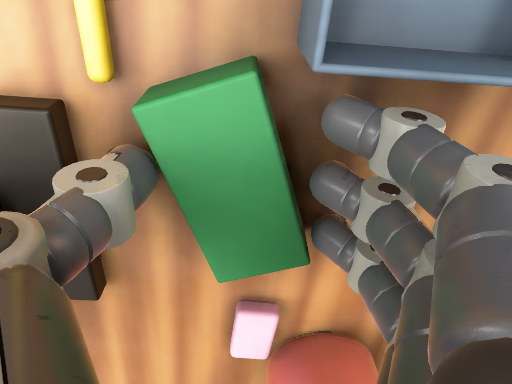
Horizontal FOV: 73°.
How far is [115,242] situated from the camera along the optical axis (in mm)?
130

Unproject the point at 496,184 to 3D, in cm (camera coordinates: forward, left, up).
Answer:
(8.1, -5.6, 0.2)

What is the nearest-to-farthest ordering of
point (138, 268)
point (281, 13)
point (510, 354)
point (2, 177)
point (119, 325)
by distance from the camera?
1. point (510, 354)
2. point (281, 13)
3. point (2, 177)
4. point (138, 268)
5. point (119, 325)

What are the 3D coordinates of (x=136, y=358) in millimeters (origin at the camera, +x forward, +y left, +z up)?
(266, 92, -128)

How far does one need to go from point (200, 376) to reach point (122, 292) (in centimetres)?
11.0

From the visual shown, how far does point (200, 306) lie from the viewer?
233mm

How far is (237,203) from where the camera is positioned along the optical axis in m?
0.153

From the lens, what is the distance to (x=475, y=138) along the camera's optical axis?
16.7cm

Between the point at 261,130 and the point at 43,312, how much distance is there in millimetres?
91

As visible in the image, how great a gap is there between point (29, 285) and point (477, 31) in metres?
0.172

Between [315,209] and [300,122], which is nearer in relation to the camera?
[300,122]

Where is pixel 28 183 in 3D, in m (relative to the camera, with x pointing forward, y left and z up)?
(0.162, 0.106, 0.004)

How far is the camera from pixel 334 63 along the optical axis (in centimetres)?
10.4

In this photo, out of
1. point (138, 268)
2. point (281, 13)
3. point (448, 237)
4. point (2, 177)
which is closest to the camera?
point (448, 237)

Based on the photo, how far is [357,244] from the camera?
0.154 metres

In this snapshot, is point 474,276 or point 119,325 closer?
point 474,276

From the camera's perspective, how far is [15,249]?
0.293 ft

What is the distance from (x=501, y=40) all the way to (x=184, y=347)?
0.262 meters

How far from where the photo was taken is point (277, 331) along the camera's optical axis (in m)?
0.249

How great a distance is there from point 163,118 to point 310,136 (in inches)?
2.78

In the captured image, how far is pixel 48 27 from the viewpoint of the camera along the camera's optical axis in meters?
0.139

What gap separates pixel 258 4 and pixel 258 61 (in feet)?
0.070
